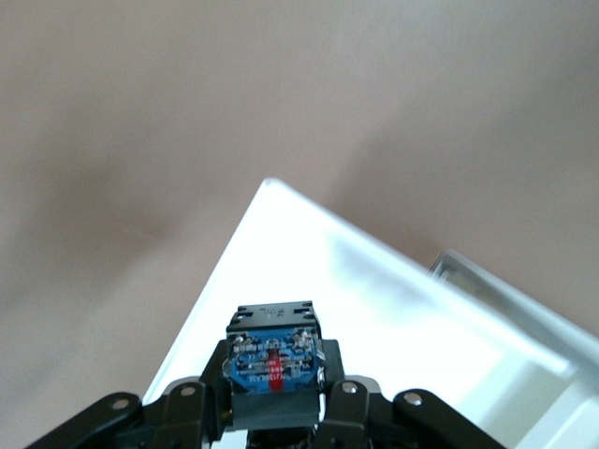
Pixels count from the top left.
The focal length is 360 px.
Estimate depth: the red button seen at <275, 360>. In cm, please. It's roughly 12.6 cm from the lens.
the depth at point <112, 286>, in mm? Point <112, 286> sits about 403 mm away.
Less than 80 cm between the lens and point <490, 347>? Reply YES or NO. YES
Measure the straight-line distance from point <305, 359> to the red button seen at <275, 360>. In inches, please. Looks like 0.4 in.
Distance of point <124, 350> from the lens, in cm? Roughly 41.6 cm.
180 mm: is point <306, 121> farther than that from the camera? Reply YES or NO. YES
